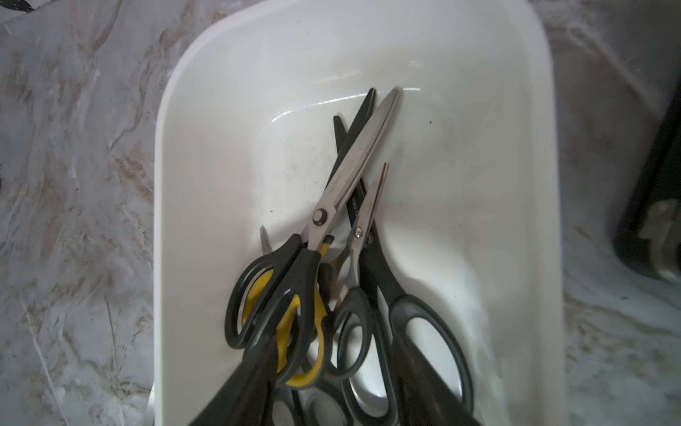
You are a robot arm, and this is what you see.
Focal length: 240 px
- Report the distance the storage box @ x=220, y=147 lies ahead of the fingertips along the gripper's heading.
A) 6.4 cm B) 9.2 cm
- B
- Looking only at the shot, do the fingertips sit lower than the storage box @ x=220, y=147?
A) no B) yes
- B
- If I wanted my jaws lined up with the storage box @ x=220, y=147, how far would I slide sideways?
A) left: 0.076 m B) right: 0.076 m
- A
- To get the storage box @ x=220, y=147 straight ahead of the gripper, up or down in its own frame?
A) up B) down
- A
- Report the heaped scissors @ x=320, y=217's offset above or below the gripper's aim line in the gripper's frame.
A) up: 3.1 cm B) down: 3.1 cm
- A
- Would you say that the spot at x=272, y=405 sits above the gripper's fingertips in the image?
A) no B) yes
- A
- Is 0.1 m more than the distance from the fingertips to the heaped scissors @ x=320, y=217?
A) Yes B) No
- A
